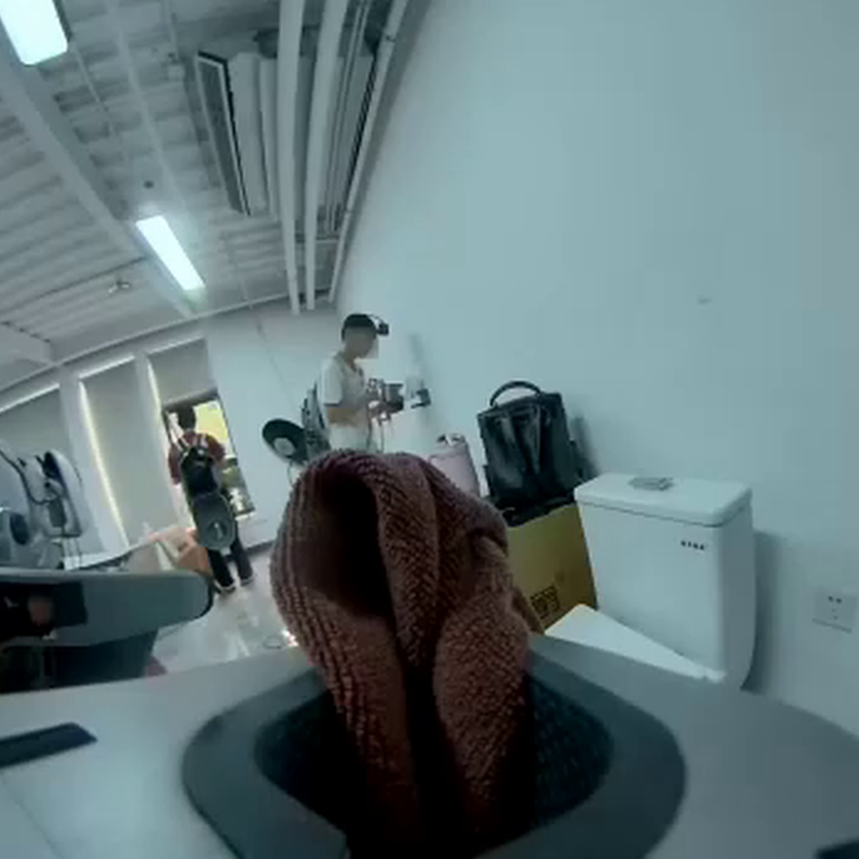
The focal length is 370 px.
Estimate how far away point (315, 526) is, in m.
0.081
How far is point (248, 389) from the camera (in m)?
3.657
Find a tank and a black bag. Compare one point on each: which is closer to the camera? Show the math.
Tank: at (669, 540), depth ≈ 60.2 cm
Black bag: at (530, 456), depth ≈ 97.4 cm
Compare the depths: 60.2 < 97.4
Closer: tank
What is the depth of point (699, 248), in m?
0.592
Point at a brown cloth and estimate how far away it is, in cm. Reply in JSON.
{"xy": [399, 592], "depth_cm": 7.7}
